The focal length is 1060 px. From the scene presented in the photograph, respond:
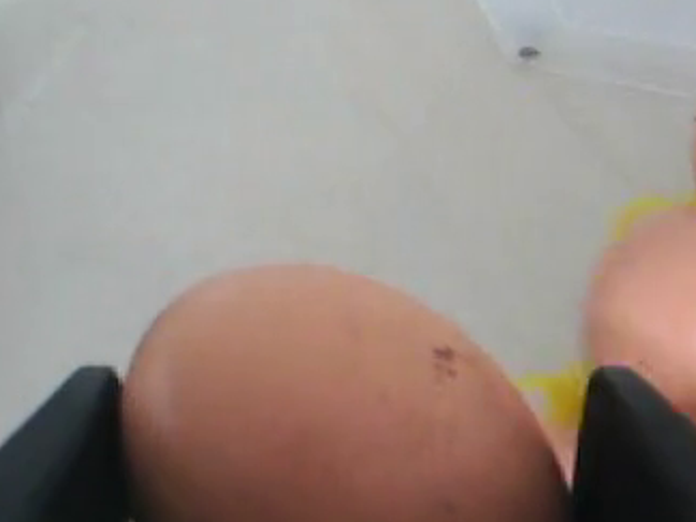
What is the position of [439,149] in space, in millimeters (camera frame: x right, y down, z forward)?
(30, -35, 340)

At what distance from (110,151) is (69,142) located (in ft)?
0.087

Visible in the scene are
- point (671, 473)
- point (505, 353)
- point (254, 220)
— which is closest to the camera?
point (671, 473)

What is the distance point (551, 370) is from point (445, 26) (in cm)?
14.6

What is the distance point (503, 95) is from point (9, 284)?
0.204 m

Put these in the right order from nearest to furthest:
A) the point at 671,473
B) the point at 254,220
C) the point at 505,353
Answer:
the point at 671,473, the point at 505,353, the point at 254,220

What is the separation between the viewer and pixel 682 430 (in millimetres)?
103

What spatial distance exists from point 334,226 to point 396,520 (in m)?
0.248

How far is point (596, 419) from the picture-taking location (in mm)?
117

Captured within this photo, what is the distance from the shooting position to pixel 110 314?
373mm

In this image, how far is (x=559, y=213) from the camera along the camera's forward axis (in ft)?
1.001

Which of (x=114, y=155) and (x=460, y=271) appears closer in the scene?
(x=460, y=271)

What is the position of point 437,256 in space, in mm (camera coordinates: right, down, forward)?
(27, 0, 318)

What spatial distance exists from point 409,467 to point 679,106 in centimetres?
23.3

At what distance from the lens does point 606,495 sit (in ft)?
0.370

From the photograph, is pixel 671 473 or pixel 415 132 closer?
pixel 671 473

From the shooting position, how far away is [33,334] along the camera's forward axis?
0.386m

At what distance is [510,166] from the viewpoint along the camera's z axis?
0.322 m

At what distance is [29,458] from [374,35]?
12.23 inches

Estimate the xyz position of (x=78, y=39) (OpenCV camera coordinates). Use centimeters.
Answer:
(-12.4, -10.1, 48.0)

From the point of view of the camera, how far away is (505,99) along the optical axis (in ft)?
1.110

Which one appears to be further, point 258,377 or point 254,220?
point 254,220

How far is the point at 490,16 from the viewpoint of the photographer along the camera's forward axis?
339 mm
